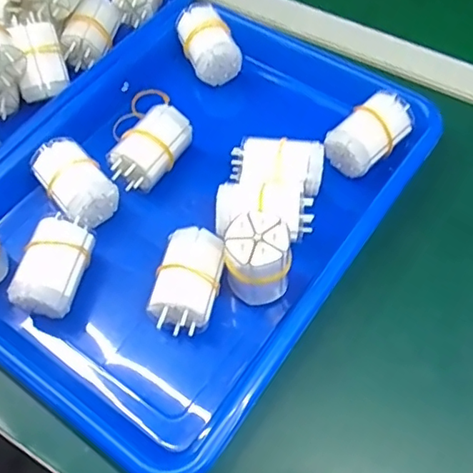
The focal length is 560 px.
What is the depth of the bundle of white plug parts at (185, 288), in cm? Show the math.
Edges: (203, 228), (174, 336)
True span ≈ 7.3 cm
Span in the image = sqrt((203 - 174)^2 + (336 - 228)^2) = 112 px
Distance = focal length * true span / span in the image = 560 * 7.3 / 112 = 36.5 cm
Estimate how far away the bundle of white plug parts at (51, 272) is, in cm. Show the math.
Edges: (69, 221), (29, 313)
True span ≈ 6.6 cm
Span in the image = sqrt((69 - 29)^2 + (313 - 221)^2) = 100 px
Distance = focal length * true span / span in the image = 560 * 6.6 / 100 = 37.0 cm
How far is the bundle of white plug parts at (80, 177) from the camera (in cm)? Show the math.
Edges: (42, 144), (106, 220)
True span ≈ 7.1 cm
Span in the image = sqrt((106 - 42)^2 + (220 - 144)^2) = 99 px
Distance = focal length * true span / span in the image = 560 * 7.1 / 99 = 40.2 cm
